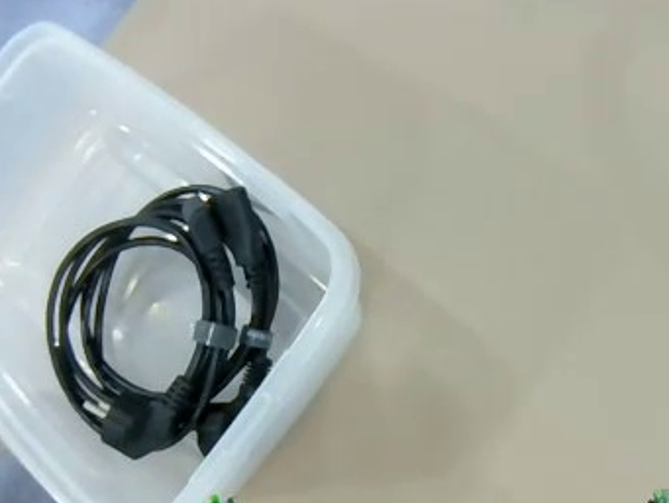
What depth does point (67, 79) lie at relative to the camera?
0.503 metres

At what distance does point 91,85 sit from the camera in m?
0.493

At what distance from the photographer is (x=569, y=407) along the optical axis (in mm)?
408

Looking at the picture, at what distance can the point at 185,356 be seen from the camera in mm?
482

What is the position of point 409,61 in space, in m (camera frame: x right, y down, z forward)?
(0.051, -0.139, 0.508)

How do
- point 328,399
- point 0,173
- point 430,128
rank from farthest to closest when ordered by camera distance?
point 0,173 > point 430,128 > point 328,399

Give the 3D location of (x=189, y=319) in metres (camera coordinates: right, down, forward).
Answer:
(-0.102, 0.045, 0.490)

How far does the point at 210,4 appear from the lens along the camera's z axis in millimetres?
578

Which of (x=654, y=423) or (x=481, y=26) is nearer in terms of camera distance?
(x=654, y=423)

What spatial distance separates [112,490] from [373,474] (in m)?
0.163

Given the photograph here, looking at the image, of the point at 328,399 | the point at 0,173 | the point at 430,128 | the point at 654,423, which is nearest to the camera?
the point at 654,423

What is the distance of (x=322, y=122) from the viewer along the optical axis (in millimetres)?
512

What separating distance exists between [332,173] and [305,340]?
18.2cm

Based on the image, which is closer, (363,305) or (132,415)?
(132,415)

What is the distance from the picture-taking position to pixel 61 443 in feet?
1.352

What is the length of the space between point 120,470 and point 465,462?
0.228m

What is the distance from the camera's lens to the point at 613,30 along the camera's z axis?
47.3 cm

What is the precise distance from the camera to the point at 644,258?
0.421m

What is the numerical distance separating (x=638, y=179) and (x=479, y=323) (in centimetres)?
14.3

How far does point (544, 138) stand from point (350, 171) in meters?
0.135

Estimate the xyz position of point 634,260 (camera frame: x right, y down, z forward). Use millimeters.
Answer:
(189, 3, 422)

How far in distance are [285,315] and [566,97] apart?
243 mm

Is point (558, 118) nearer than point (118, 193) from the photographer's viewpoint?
Yes
